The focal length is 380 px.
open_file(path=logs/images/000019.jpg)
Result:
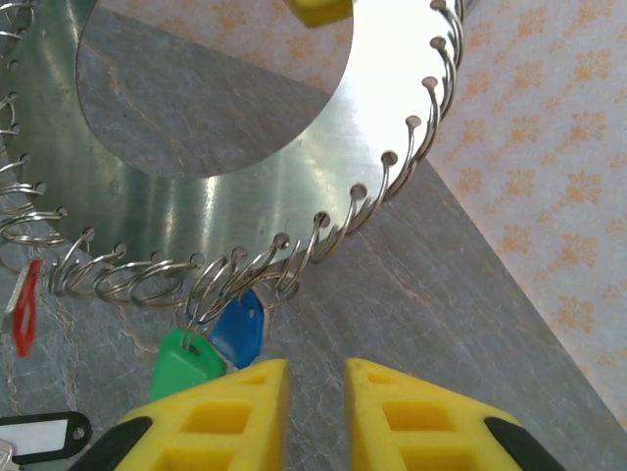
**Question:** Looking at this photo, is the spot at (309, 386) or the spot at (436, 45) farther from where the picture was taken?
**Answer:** The spot at (309, 386).

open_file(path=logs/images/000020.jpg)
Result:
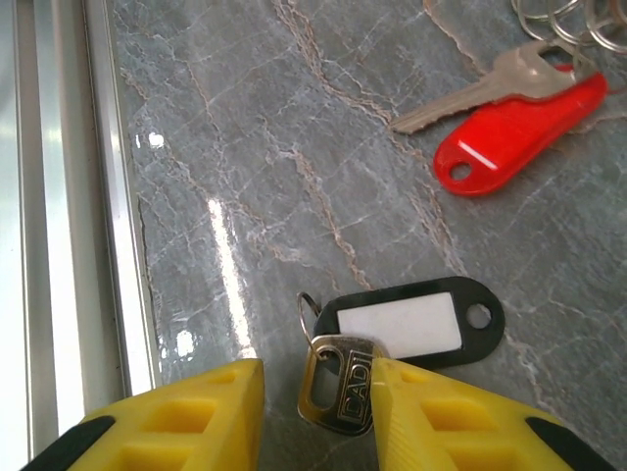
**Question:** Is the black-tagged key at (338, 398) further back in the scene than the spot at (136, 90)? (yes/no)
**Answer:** No.

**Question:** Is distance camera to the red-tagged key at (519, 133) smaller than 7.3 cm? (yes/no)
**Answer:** No.

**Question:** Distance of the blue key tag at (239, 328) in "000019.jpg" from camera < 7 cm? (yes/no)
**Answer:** No.

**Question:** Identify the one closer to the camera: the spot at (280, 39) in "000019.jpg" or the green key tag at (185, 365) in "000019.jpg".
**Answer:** The green key tag at (185, 365) in "000019.jpg".

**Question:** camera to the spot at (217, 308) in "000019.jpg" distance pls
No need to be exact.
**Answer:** ~10 cm.

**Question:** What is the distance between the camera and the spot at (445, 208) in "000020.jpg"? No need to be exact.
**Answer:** ~11 cm.

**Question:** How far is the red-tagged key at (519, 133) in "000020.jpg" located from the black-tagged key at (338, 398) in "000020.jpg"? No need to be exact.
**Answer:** ~8 cm.

